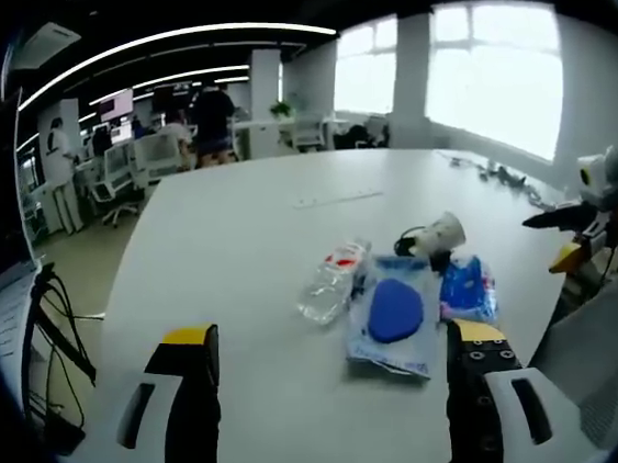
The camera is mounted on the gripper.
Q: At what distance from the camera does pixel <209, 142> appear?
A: 238.1 centimetres.
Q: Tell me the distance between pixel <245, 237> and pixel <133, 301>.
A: 26.6 centimetres.
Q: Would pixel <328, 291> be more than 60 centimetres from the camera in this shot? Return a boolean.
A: False
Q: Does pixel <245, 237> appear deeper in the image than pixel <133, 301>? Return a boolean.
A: True
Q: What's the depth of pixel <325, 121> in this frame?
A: 316.0 centimetres.
